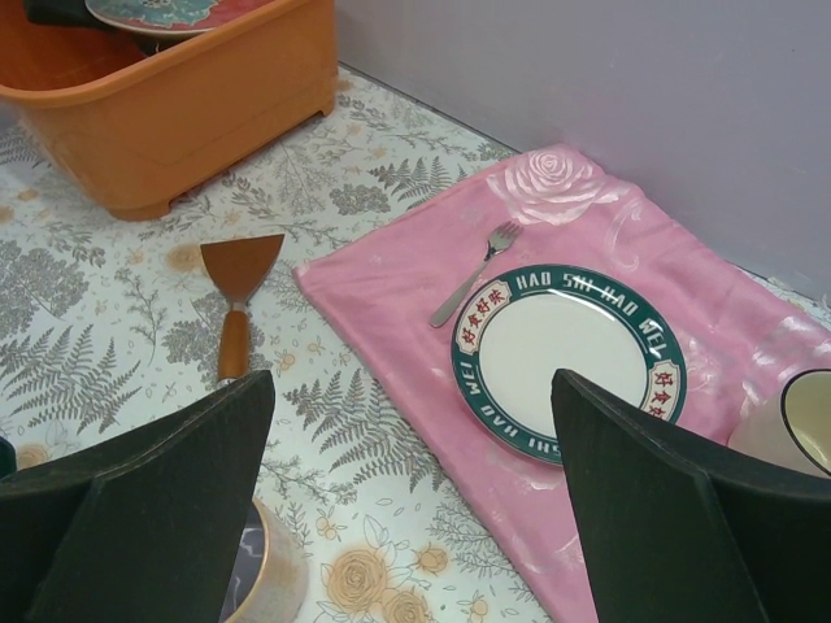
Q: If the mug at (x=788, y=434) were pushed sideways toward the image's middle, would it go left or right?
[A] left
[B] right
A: [A] left
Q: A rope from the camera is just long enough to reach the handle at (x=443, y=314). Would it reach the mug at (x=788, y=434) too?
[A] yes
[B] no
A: [A] yes
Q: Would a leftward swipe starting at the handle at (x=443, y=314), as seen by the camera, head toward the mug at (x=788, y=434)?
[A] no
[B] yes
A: [A] no
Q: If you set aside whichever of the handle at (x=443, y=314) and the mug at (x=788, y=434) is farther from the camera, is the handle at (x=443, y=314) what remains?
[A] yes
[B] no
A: [B] no
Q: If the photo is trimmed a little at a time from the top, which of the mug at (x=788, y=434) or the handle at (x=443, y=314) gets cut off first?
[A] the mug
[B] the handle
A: [B] the handle
